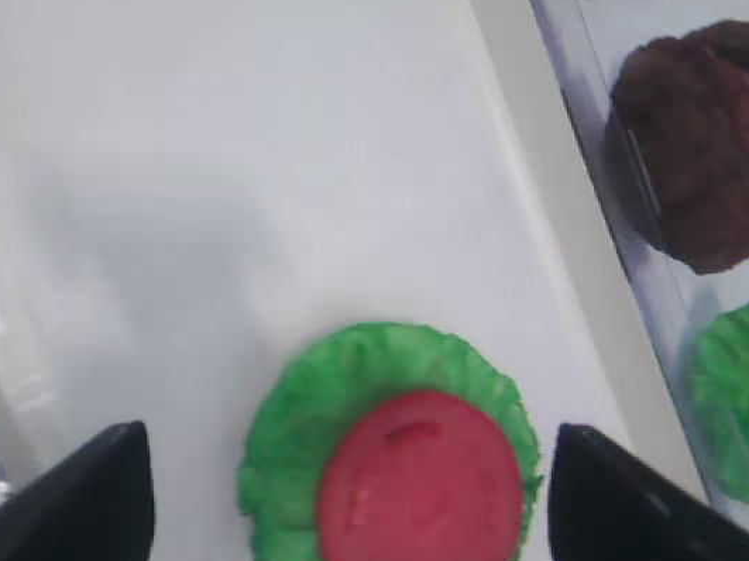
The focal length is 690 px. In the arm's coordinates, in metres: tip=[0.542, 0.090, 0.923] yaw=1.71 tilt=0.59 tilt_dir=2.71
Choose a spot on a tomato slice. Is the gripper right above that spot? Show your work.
Tomato slice: pixel (422, 489)
Where the gripper would land: (217, 408)
Offset right in the picture ≈ 0.054 m
Offset up in the picture ≈ -0.024 m
Picture right, in the arm's axes = (cos(yaw), sin(yaw)) = (cos(1.71), sin(1.71)) = (-0.139, 0.990)
Picture up, in the arm's axes = (-sin(yaw), cos(yaw)) = (-0.990, -0.139)
Move = offset right * picture right + offset up * picture up = 0.054 * (-0.139, 0.990) + (-0.024) * (-0.990, -0.139) = (0.016, 0.057) m
New position = tip + move = (0.542, 0.090) + (0.016, 0.057) = (0.558, 0.147) m
Length of the move = sqrt(0.016^2 + 0.057^2) = 0.059 m
Lined up (within 0.02 m)? 0.059 >= 0.02, so no
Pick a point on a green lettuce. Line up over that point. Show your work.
Green lettuce: pixel (745, 357)
Where the gripper would land: (217, 408)
Offset right in the picture ≈ 0.237 m
Offset up in the picture ≈ 0.017 m
Picture right, in the arm's axes = (cos(yaw), sin(yaw)) = (cos(1.71), sin(1.71)) = (-0.139, 0.990)
Picture up, in the arm's axes = (-sin(yaw), cos(yaw)) = (-0.990, -0.139)
Move = offset right * picture right + offset up * picture up = 0.237 * (-0.139, 0.990) + 0.017 * (-0.990, -0.139) = (-0.050, 0.232) m
New position = tip + move = (0.542, 0.090) + (-0.050, 0.232) = (0.492, 0.322) m
Length of the move = sqrt((-0.050)^2 + 0.232^2) = 0.237 m
Already lined up (within 0.02 m)? 0.237 >= 0.02, so no
